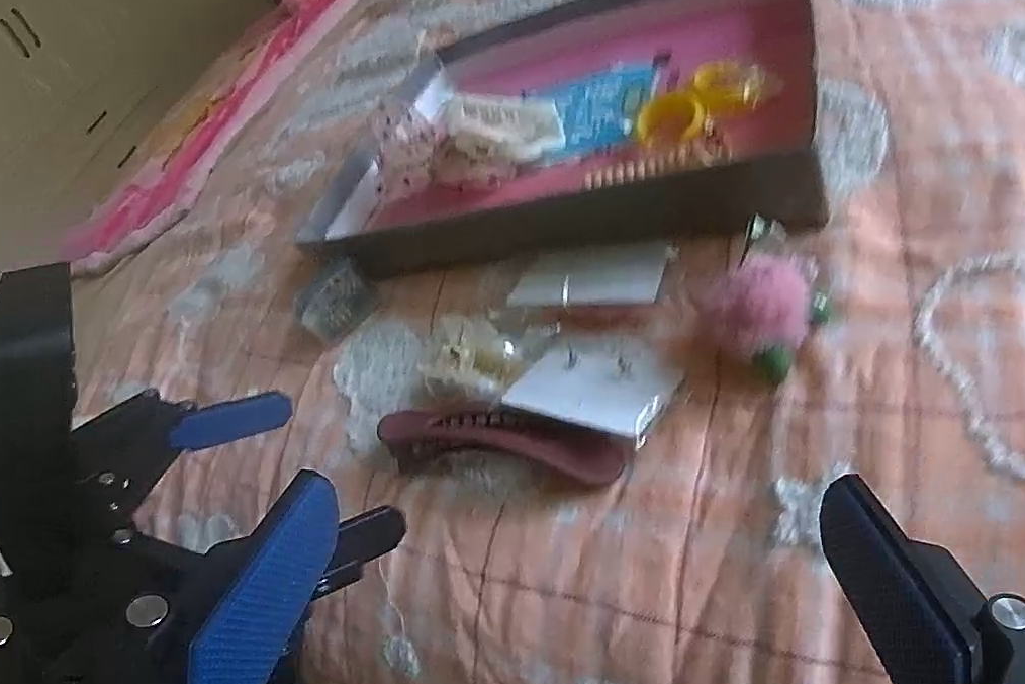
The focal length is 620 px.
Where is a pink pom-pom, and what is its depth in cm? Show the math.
Pixel: (755, 307)
Opposite edges: (704, 314), (809, 296)
Apparent size = √((809 − 704)² + (314 − 296)²) = 107 px
Real size ≈ 3.8 cm
Distance = focal length × real size ÷ apparent size = 620 × 3.8 ÷ 107 = 22.0 cm
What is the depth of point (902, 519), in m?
0.163
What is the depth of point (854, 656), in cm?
14.9
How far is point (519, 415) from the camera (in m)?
0.244
